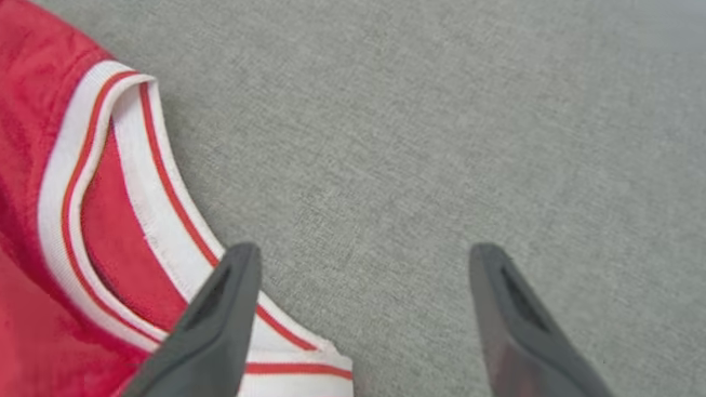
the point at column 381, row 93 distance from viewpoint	25.3cm
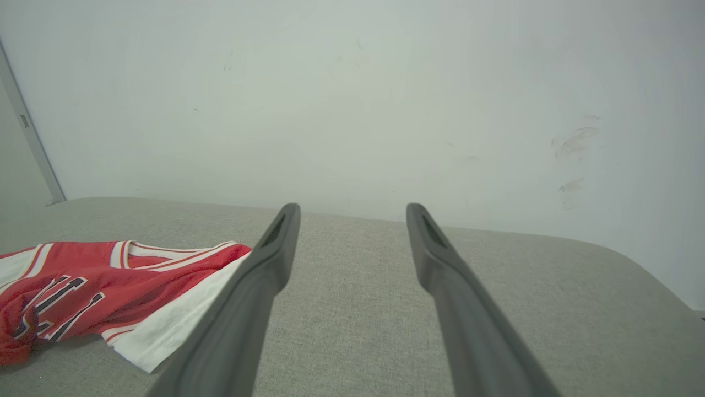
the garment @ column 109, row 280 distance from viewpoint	26.6cm
